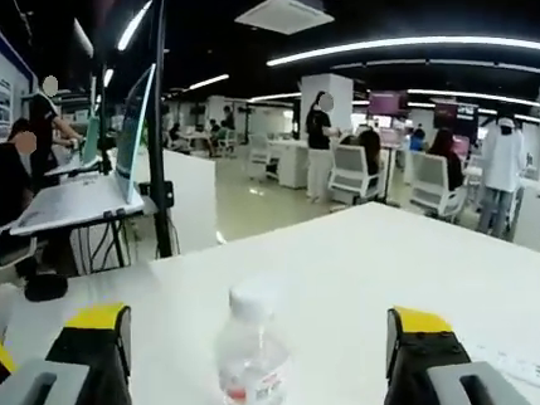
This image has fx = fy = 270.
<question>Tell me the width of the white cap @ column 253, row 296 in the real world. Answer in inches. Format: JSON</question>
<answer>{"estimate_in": 1.2}</answer>
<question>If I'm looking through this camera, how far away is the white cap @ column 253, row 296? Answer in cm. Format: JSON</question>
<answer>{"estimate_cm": 16.4}</answer>
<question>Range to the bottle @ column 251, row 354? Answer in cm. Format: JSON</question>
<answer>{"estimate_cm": 16.5}</answer>
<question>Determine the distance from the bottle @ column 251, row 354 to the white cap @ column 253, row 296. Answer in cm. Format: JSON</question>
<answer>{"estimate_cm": 4.7}</answer>
